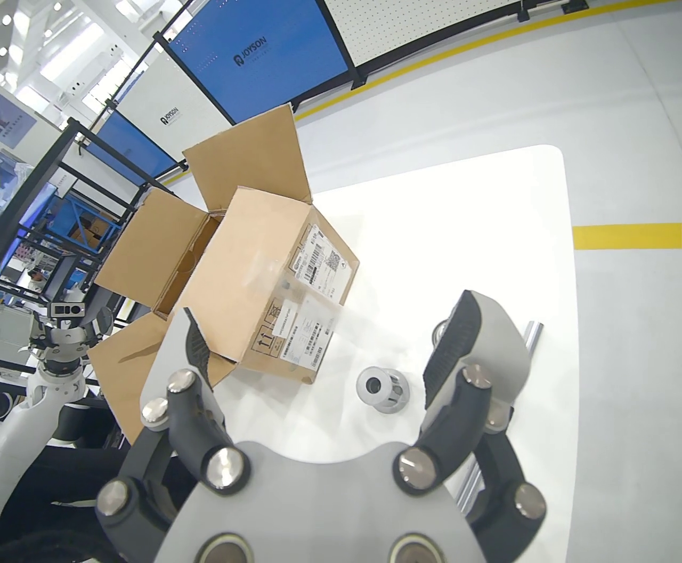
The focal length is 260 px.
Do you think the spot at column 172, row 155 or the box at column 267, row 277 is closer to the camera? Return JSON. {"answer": "box at column 267, row 277"}
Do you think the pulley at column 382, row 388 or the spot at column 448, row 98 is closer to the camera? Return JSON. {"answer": "pulley at column 382, row 388"}
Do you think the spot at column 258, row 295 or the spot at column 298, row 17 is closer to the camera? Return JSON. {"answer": "spot at column 258, row 295"}
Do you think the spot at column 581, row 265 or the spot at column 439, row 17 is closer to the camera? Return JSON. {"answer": "spot at column 581, row 265"}
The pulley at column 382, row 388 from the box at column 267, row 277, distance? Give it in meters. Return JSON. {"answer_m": 0.20}
